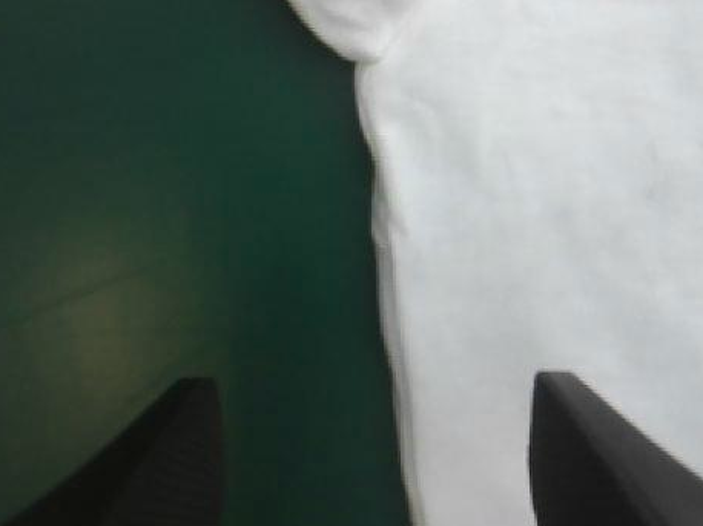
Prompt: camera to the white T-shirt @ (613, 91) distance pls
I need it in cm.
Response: 15.9 centimeters from the camera.

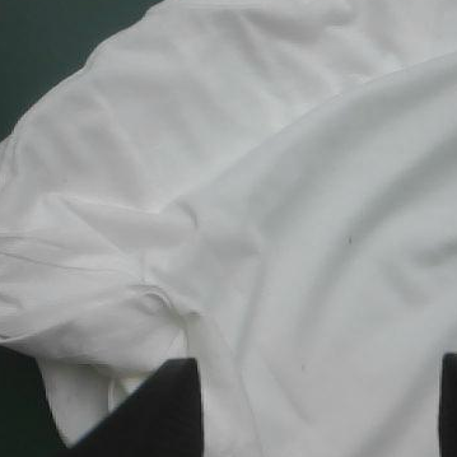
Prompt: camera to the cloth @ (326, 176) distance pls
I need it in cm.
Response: 37.4 centimeters from the camera.

